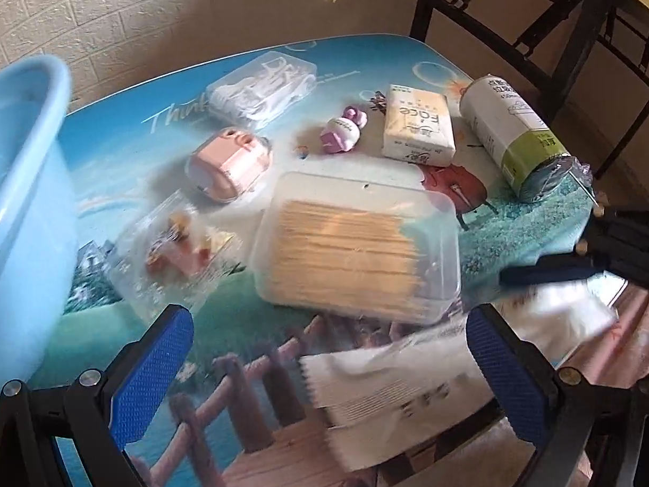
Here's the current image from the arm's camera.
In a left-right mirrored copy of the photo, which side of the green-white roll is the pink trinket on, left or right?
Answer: Right.
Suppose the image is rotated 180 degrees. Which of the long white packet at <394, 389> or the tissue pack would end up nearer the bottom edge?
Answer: The tissue pack.
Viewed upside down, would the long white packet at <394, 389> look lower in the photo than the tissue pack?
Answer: No.
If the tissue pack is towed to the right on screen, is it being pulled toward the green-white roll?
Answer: Yes.
